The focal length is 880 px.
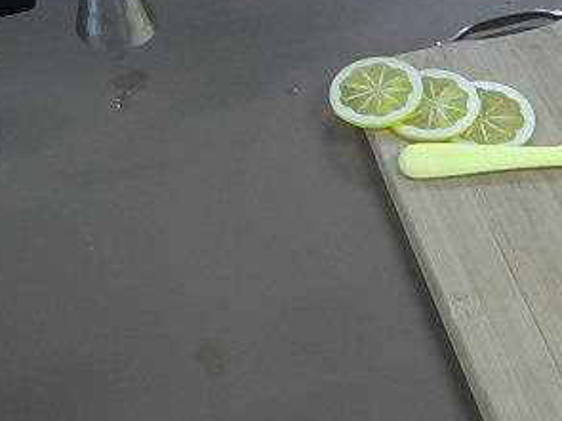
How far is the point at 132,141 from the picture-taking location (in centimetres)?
56.1

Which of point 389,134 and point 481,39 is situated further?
point 481,39

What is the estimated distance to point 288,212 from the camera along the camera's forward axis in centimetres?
52.1

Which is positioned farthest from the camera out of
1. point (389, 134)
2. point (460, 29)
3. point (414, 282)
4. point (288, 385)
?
point (460, 29)

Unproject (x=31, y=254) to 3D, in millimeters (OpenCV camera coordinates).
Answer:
(-143, 25, 516)

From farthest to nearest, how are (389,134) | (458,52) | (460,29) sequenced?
1. (460,29)
2. (458,52)
3. (389,134)

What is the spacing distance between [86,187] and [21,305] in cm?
8.3

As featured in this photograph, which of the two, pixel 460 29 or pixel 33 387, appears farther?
pixel 460 29

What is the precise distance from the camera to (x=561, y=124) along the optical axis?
52.2cm

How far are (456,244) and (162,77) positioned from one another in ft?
0.766

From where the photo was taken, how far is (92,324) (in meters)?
0.487

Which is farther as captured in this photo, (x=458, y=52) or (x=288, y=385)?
(x=458, y=52)

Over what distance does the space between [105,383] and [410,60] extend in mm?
272

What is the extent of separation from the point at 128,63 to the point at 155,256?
0.158 metres

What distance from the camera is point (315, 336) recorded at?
0.474 metres

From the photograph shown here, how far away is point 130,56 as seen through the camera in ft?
1.984

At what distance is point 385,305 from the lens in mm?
482

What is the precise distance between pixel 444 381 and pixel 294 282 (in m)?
0.098

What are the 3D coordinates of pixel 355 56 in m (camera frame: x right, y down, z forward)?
(0.050, -0.105, 0.591)

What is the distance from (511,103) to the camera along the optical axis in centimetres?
52.7

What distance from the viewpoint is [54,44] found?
0.615m

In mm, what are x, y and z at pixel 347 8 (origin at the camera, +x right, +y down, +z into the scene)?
(47, -144, 619)

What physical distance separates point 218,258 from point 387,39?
0.668 feet
